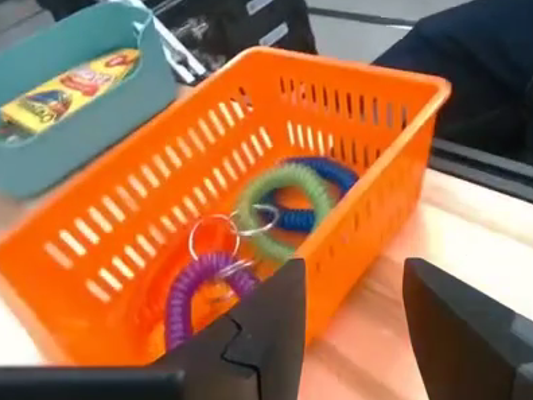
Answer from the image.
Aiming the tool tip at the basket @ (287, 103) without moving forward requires 2.7 cm left and 2.5 cm up.
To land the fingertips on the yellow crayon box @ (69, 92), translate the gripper 18.4 cm left, 2.3 cm up and 20.9 cm forward.
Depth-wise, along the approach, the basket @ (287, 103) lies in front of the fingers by 13.4 cm.
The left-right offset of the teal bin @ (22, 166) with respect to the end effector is 19.2 cm left.
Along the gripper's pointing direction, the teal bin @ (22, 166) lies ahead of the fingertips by 15.7 cm.
